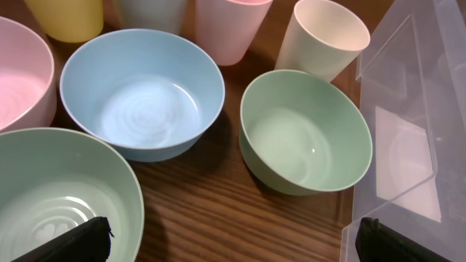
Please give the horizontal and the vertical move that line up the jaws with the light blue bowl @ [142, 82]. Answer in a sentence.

You point straight at the light blue bowl @ [142, 82] after moving 3.6 inches to the left and 0.4 inches up.

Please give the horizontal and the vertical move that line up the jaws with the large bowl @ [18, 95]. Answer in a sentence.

You point straight at the large bowl @ [18, 95] after moving 7.1 inches to the left and 0.4 inches up.

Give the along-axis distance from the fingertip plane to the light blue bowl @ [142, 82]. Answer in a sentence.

Projected onto the approach axis, the distance from the fingertips to the light blue bowl @ [142, 82] comes to 7.0 inches.

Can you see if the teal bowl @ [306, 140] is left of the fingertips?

No.

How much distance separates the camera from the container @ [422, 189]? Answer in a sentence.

The range from the camera to the container @ [422, 189] is 5.5 inches.

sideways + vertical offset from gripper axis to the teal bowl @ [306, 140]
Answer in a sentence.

The sideways and vertical offset from the gripper's axis to the teal bowl @ [306, 140] is 2.8 inches to the right and 1.8 inches down.

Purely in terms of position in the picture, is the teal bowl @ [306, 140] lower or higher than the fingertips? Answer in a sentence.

The teal bowl @ [306, 140] is higher in the picture.

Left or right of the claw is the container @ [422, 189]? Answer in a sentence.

For alignment with the container @ [422, 189], the direction of travel is right.

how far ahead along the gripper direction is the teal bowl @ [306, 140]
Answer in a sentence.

Measured along the approach axis, the fingertips are short of the teal bowl @ [306, 140] by 6.4 inches.

